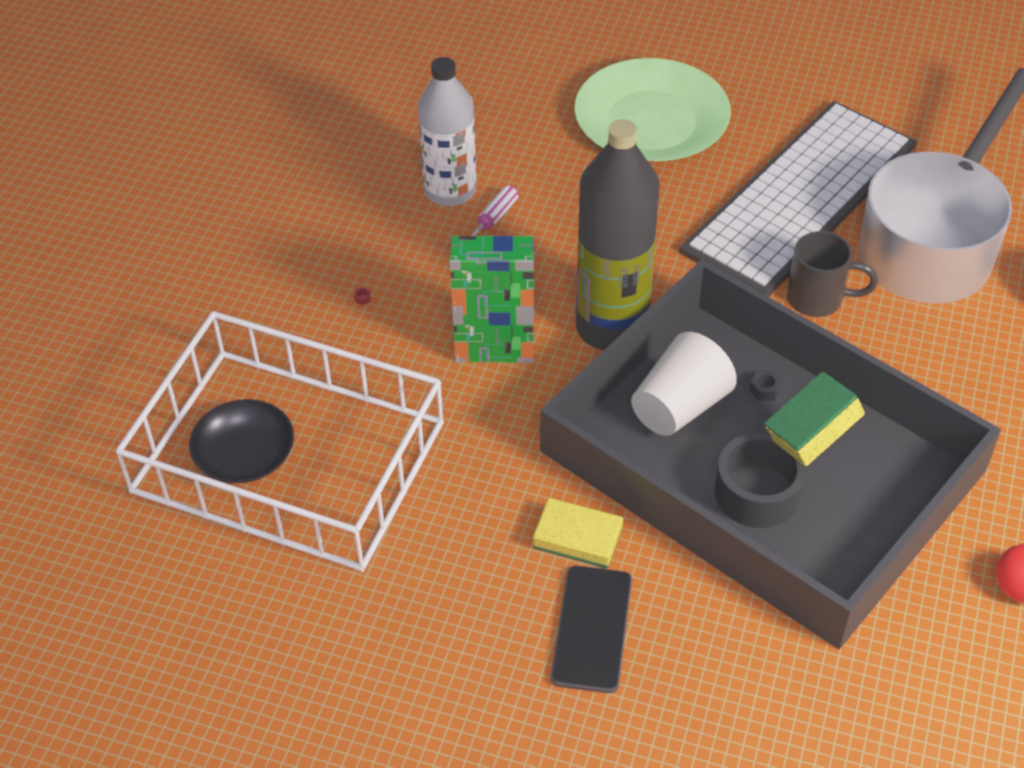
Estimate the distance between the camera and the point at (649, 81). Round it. ~222 centimetres
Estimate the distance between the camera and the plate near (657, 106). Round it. ~219 centimetres
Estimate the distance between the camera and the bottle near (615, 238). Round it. ~177 centimetres
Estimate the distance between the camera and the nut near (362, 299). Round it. ~196 centimetres
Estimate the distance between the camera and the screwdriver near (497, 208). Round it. ~205 centimetres
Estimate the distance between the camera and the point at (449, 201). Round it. ~207 centimetres
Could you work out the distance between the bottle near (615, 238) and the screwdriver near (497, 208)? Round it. ~31 centimetres
